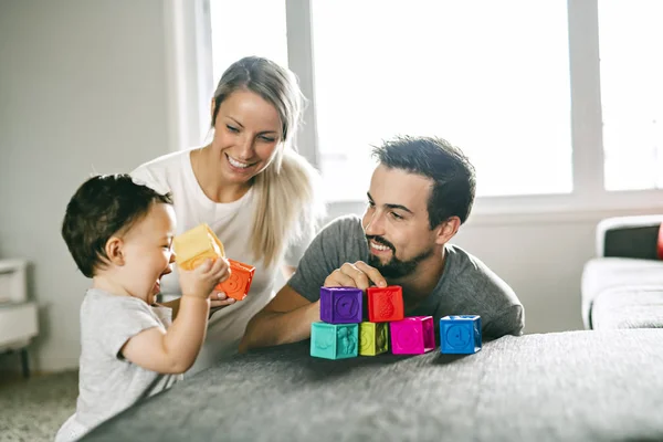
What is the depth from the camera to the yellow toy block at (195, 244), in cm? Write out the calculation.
Opposite edges: (174, 260), (221, 243)
Actual span across the line of sight ~ 8.8 cm
Span in pixels = sqrt((221 - 174)**2 + (260 - 243)**2) = 50 px
Focal length ~ 730 px
Distance = focal length * actual span / span in pixels = 730 * 8.8 / 50 = 128.5 cm
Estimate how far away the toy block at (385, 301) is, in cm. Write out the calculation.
Opposite edges: (366, 303), (403, 303)
Actual span across the line of sight ~ 7.5 cm
Span in pixels = 403 - 366 = 37 px
Distance = focal length * actual span / span in pixels = 730 * 7.5 / 37 = 148.0 cm
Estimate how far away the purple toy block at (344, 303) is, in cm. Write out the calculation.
Opposite edges: (319, 305), (364, 305)
Actual span across the line of sight ~ 8.8 cm
Span in pixels = 364 - 319 = 45 px
Distance = focal length * actual span / span in pixels = 730 * 8.8 / 45 = 142.8 cm
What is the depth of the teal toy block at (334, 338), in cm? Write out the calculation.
Opposite edges: (310, 340), (359, 340)
Actual span across the line of sight ~ 9.1 cm
Span in pixels = 359 - 310 = 49 px
Distance = focal length * actual span / span in pixels = 730 * 9.1 / 49 = 135.6 cm
